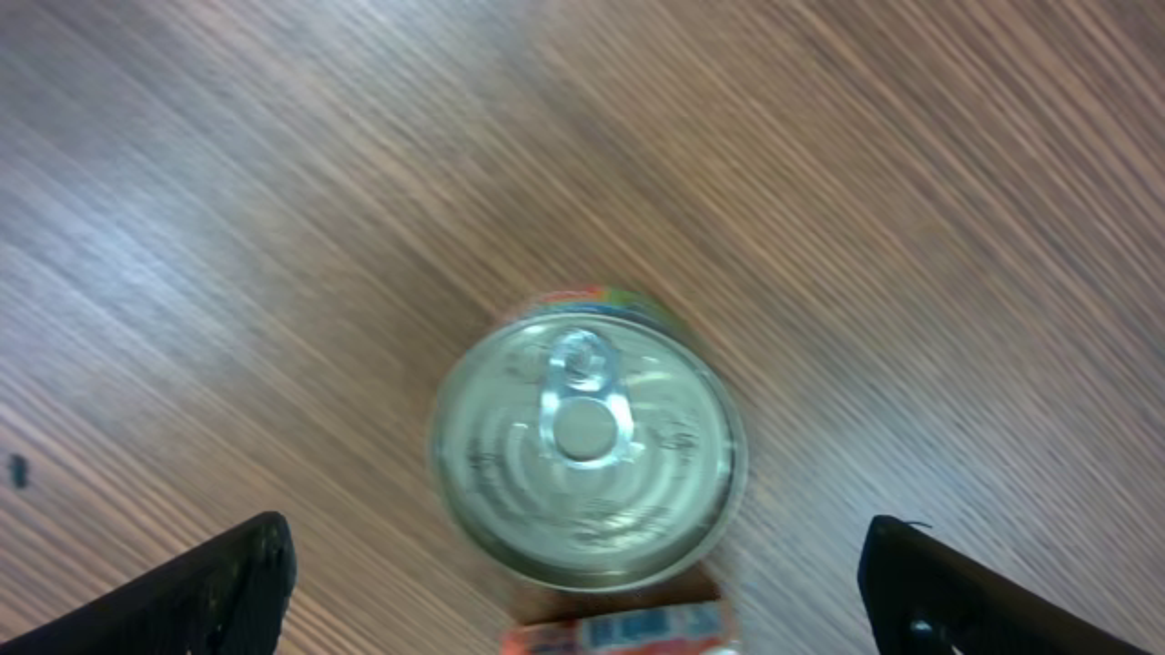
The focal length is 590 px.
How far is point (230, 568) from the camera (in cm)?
7.8
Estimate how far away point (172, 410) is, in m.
0.186
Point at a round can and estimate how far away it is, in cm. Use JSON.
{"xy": [588, 448], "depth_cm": 14.5}
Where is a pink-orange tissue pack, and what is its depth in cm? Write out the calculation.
Location: (678, 628)
Edge pixels: (516, 628), (734, 628)
Size in pixels = 734 − 516 = 218 px
Physical size ≈ 7.2 cm
Depth = focal length × physical size ÷ size in pixels = 590 × 7.2 ÷ 218 = 19.5 cm
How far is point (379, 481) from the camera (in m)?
0.188
